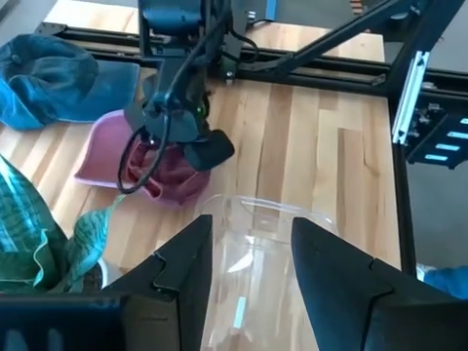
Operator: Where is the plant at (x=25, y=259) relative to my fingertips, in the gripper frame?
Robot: left 21.4 cm, down 12.8 cm and forward 16.8 cm
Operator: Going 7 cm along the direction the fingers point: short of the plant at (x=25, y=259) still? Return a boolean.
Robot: true
